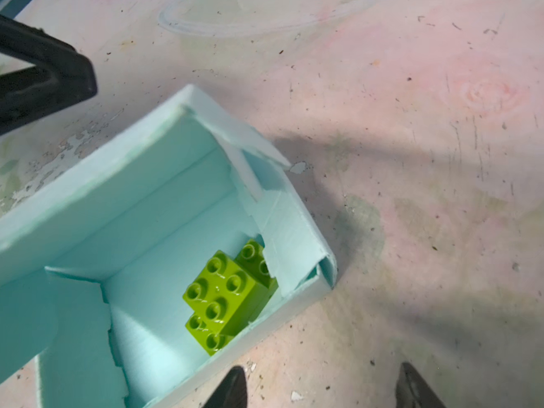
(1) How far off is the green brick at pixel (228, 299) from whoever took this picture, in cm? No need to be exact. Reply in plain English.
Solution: The distance between the lens and the green brick at pixel (228, 299) is 15 centimeters.
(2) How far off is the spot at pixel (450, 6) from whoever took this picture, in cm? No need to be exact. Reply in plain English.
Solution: The distance between the lens and the spot at pixel (450, 6) is 22 centimeters.
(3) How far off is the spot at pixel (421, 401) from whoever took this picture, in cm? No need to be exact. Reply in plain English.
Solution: The distance between the lens and the spot at pixel (421, 401) is 7 centimeters.
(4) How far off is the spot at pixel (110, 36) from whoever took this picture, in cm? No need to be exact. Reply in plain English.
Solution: The distance between the lens and the spot at pixel (110, 36) is 39 centimeters.
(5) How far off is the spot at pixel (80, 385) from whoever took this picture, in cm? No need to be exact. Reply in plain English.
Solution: The distance between the lens and the spot at pixel (80, 385) is 17 centimeters.
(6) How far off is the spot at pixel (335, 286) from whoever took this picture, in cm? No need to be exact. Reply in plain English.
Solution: The distance between the lens and the spot at pixel (335, 286) is 16 centimeters.
